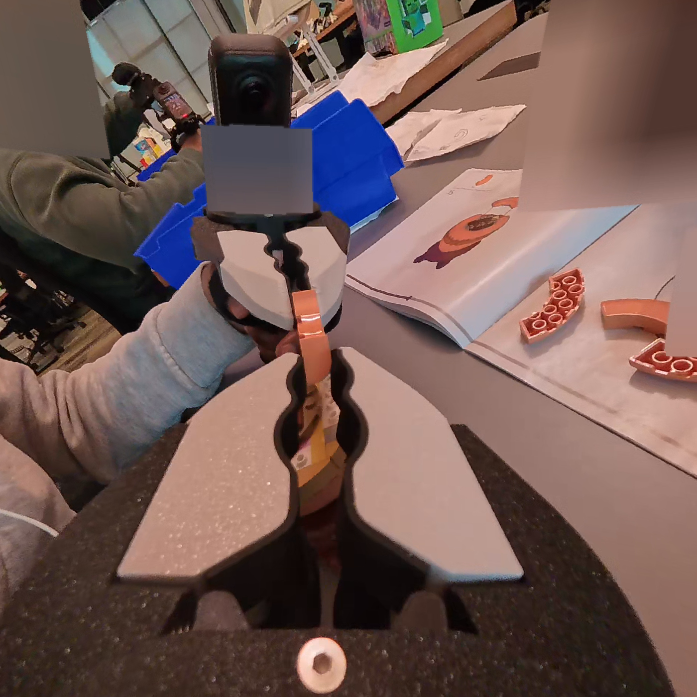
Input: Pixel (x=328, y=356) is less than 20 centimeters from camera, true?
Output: yes
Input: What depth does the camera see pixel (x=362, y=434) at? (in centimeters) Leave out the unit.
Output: 9.0
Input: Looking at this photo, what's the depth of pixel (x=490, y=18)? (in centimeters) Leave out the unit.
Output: 73.0
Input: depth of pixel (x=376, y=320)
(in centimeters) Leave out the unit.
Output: 31.9
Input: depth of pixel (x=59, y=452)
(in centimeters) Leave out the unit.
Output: 33.9
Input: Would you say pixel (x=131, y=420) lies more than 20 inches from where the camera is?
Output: no
